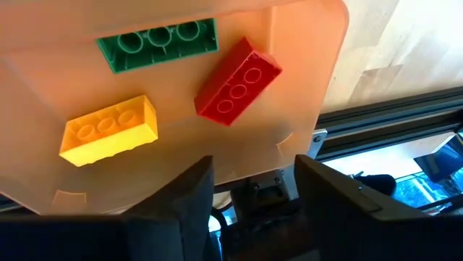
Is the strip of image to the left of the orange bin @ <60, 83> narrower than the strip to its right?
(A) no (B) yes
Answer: (B)
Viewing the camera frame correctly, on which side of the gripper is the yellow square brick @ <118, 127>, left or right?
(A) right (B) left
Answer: (B)
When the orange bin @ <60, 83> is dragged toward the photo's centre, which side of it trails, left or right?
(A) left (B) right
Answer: (A)
